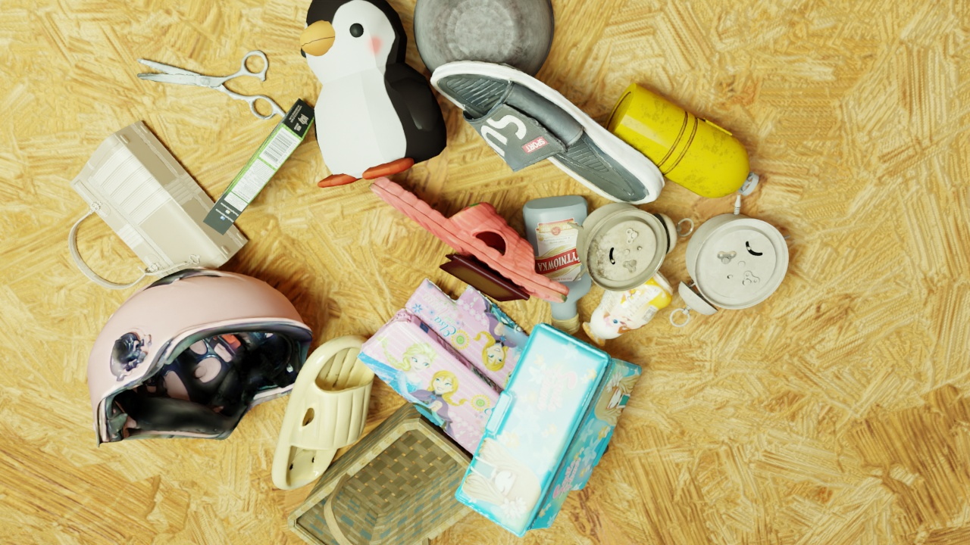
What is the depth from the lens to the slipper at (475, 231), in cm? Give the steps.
Opposite edges: (375, 179), (567, 292)
Real span across the view ≈ 24.2 cm
Span in the image = √((567 − 375)² + (292 − 179)²) = 223 px
Focal length ≈ 700 px
Distance from the camera = focal length × real span / span in the image = 700 × 24.2 / 223 = 76.0 cm
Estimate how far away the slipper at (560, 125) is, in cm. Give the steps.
Opposite edges: (446, 63), (638, 204)
Real span across the view ≈ 23.8 cm
Span in the image = √((638 − 446)² + (204 − 63)²) = 238 px
Distance from the camera = focal length × real span / span in the image = 700 × 23.8 / 238 = 70.0 cm
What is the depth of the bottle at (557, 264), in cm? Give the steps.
Opposite edges: (559, 195), (567, 333)
Real span across the view ≈ 15.9 cm
Span in the image = √((567 − 559)² + (333 − 195)²) = 138 px
Distance from the camera = focal length × real span / span in the image = 700 × 15.9 / 138 = 80.7 cm
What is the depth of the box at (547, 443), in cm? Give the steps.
Opposite edges: (591, 345), (500, 526)
Real span across the view ≈ 23.3 cm
Span in the image = √((591 − 500)² + (526 − 345)²) = 203 px
Distance from the camera = focal length × real span / span in the image = 700 × 23.3 / 203 = 80.3 cm
